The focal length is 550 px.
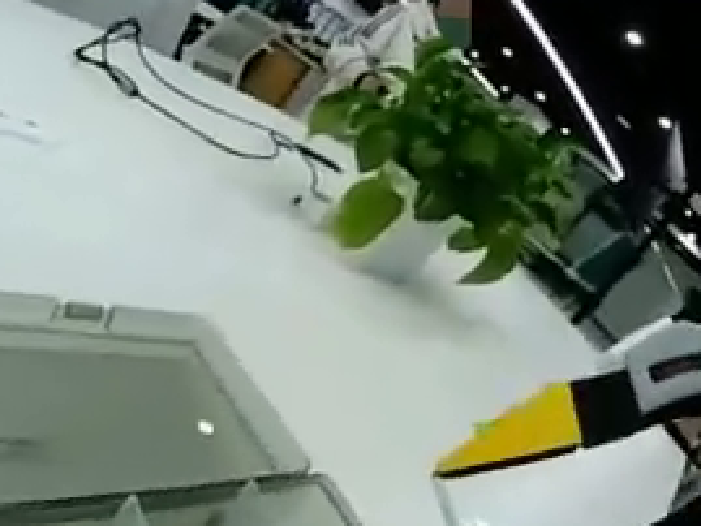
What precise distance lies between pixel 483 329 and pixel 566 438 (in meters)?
0.711

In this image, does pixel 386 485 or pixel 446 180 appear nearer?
pixel 386 485

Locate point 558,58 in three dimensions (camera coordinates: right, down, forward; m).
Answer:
(2.016, -2.147, 5.018)

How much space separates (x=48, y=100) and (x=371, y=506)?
50.2cm

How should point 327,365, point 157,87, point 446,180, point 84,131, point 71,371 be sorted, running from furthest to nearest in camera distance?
point 157,87 > point 446,180 > point 84,131 > point 327,365 > point 71,371

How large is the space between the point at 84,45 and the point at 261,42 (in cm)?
228.3

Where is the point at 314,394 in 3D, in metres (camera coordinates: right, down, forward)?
(-0.026, 0.091, 0.375)

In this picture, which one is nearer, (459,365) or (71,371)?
(71,371)

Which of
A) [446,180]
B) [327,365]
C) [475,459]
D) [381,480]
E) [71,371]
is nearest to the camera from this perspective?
[475,459]

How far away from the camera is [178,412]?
0.791 feet

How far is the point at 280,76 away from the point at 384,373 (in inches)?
156.24

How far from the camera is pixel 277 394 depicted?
0.347 metres

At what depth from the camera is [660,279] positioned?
16.254 ft

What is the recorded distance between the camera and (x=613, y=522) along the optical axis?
554mm

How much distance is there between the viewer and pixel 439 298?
0.821 meters

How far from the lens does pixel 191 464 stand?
214 millimetres

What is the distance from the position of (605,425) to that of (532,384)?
68.5cm

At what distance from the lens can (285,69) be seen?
4.061 meters

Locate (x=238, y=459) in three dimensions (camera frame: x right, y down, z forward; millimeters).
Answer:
(-52, 87, 234)

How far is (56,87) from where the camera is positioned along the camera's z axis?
0.537 meters

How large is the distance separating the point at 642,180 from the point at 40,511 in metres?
2.287

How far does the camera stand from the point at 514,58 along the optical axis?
5.314 m
